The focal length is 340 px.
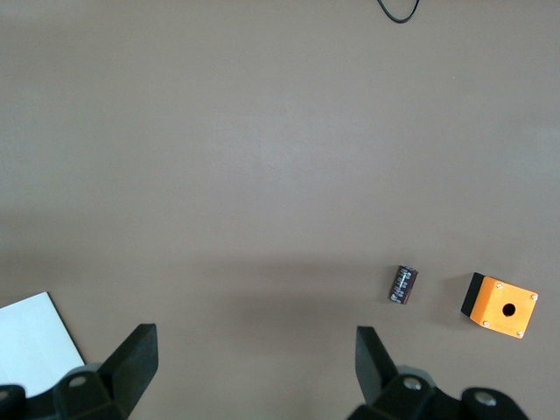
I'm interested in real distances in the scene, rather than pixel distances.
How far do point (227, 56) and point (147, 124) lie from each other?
18.3 cm

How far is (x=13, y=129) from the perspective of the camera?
59.5 centimetres

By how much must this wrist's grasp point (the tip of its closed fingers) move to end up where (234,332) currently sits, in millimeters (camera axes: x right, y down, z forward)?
(-74, 159, 444)

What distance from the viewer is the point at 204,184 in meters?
0.59

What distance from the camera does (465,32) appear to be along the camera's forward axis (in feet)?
1.85

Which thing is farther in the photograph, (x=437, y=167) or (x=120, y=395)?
(x=437, y=167)

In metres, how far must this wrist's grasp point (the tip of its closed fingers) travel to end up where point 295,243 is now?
0.43

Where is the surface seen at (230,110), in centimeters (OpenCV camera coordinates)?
(-8.9, -17.3, 58.2)

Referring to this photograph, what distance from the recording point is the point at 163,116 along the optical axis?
0.59 metres

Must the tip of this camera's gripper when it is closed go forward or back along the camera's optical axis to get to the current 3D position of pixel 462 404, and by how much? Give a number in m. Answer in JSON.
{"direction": "back", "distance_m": 0.066}

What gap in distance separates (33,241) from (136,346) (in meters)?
0.62

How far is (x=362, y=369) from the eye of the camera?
13.3 cm

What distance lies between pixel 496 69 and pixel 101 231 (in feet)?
2.43

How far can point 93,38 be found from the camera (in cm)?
58.1

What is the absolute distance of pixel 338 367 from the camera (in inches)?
23.88

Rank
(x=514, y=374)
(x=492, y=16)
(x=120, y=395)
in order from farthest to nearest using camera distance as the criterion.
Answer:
(x=514, y=374) > (x=492, y=16) > (x=120, y=395)

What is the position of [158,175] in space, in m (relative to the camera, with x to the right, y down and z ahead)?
(-0.217, -0.063, 0.593)

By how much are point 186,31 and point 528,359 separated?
2.723ft

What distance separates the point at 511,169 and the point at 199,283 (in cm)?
57.8

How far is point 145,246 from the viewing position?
23.69 inches

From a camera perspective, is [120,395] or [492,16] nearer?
[120,395]

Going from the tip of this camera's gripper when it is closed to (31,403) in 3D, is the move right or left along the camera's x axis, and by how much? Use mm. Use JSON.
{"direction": "left", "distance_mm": 67}

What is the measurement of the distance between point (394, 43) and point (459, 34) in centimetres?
11.1

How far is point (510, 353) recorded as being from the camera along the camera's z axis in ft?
1.96

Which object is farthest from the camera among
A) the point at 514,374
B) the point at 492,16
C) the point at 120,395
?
the point at 514,374

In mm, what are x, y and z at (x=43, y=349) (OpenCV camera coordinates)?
(-388, 225, 545)

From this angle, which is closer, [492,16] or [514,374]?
[492,16]
